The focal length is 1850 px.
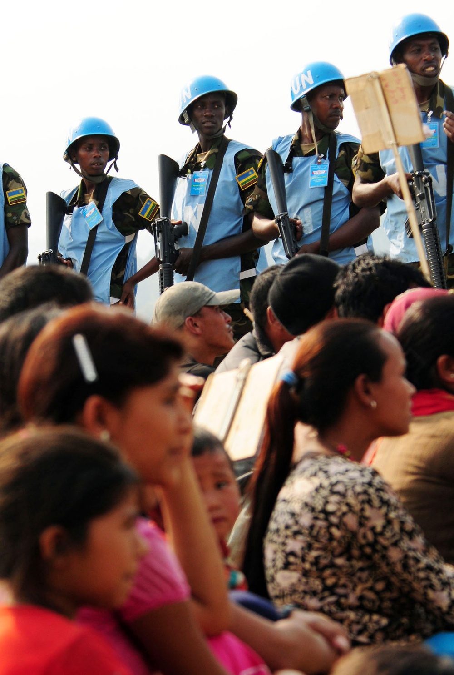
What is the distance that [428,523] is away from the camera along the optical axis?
5102mm

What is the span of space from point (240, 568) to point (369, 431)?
19.4 inches

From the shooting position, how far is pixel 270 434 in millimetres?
4902

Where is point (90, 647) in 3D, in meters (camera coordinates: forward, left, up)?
(2.60, 0.19, -0.44)

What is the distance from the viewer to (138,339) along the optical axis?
10.9 ft

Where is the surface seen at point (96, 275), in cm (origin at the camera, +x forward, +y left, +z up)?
(1473, 104, 49)

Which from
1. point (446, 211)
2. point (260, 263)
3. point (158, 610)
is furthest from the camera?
point (260, 263)

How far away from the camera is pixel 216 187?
13617 mm

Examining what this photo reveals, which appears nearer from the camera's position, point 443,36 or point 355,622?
point 355,622

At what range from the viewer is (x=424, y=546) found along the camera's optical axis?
4.31 metres

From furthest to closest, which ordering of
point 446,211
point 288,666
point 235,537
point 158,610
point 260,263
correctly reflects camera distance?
point 260,263 > point 446,211 > point 235,537 > point 288,666 > point 158,610

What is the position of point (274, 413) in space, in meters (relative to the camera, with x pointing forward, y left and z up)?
(4.90, -0.13, -0.20)

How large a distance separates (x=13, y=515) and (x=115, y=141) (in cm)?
1293

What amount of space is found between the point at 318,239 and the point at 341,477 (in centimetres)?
839

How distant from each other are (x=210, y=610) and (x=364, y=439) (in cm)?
148

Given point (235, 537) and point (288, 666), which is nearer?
point (288, 666)

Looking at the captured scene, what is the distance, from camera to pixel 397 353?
194 inches

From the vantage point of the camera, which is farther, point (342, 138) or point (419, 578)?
point (342, 138)

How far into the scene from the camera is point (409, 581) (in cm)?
423

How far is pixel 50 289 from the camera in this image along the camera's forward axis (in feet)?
18.0

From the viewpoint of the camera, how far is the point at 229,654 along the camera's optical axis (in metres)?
3.58

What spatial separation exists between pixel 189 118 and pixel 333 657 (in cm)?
1077

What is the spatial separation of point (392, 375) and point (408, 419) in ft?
0.42
